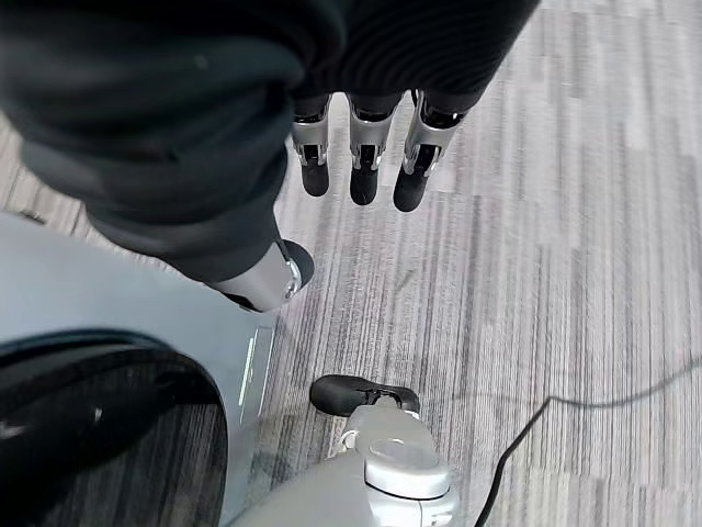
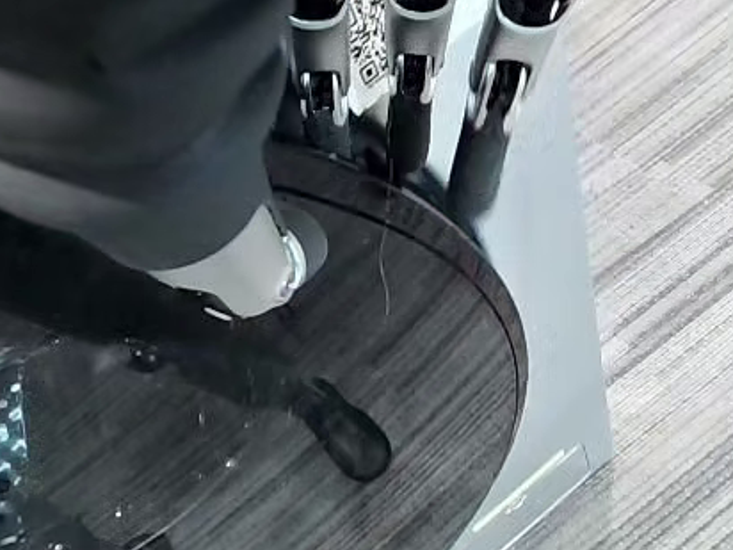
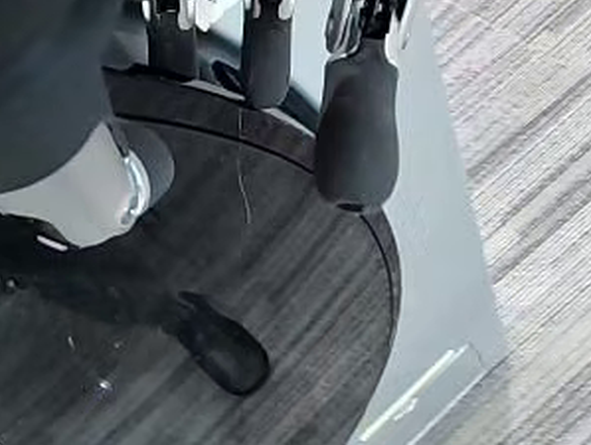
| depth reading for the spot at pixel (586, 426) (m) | 0.588 |
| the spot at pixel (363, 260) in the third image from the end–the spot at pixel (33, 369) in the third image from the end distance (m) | 0.559 |
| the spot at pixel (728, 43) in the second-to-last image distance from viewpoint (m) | 0.804 |
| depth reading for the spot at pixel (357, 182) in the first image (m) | 0.189 |
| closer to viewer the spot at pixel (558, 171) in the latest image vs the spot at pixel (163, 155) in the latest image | spot at pixel (163, 155) in the latest image |
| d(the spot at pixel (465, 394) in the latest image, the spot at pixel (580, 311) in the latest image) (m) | 0.139 |
